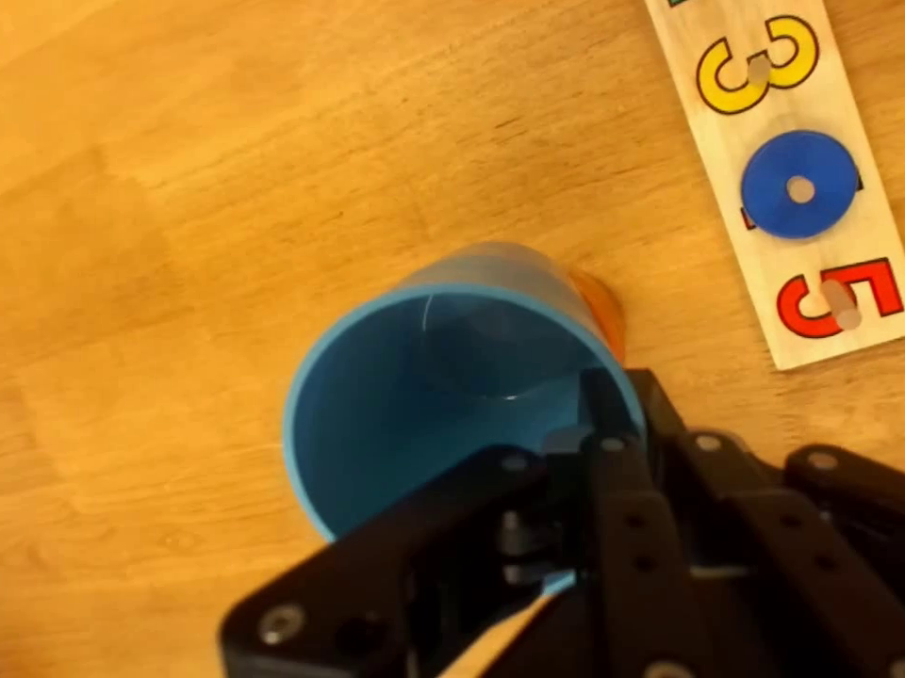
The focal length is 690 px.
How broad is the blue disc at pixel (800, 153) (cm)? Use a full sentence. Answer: A grasp on the blue disc at pixel (800, 153) requires a jaw opening of about 3.8 centimeters.
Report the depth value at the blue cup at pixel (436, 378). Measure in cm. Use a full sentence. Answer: In this image, the depth of the blue cup at pixel (436, 378) is roughly 23.2 centimeters.
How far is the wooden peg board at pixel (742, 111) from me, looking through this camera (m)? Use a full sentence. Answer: Measured from the camera, the wooden peg board at pixel (742, 111) is 0.254 meters away.
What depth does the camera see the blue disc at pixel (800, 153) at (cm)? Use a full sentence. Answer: The distance from the camera to the blue disc at pixel (800, 153) is 24.3 centimeters.
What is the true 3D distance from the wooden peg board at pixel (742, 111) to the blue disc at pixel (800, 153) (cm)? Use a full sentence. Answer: The Euclidean distance from the wooden peg board at pixel (742, 111) to the blue disc at pixel (800, 153) measures 2.7 centimeters.
